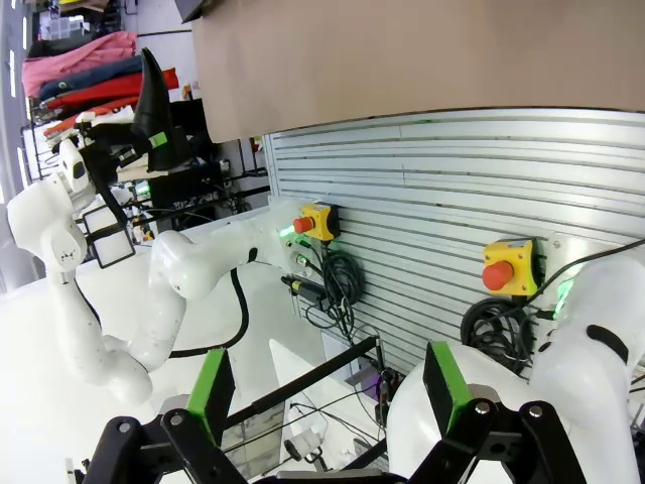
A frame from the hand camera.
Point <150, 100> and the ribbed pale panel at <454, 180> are 58.7 cm apart.
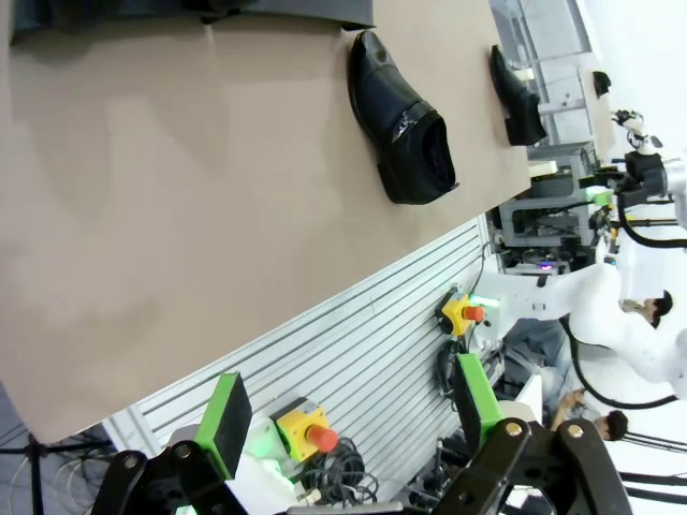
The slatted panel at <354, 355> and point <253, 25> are 59.6 cm apart.
